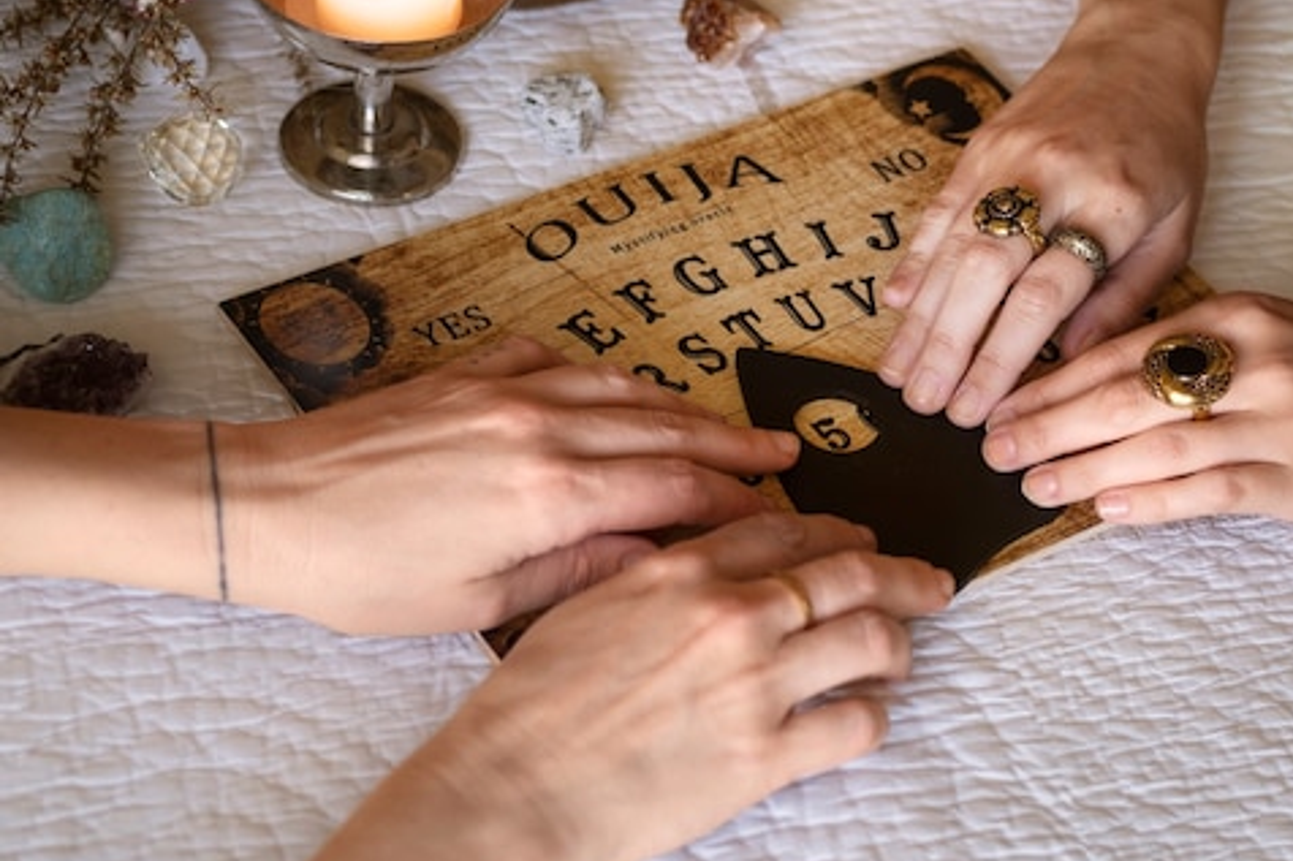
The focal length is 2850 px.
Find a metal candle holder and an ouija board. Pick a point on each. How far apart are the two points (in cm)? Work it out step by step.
Metal candle holder: pixel (373, 104), depth: about 100.1 cm
Ouija board: pixel (661, 256), depth: about 99.1 cm
Difference in the image plane: about 11.5 cm
Depth difference = 100.1 - 99.1 = 1.0 cm
Distance = sqrt(difference in the image plane^2 + depth difference^2) = sqrt(11.5^2 + 1.0^2) = 11.5 cm
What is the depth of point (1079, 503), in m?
0.946
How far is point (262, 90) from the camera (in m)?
1.027
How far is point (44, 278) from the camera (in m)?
0.940
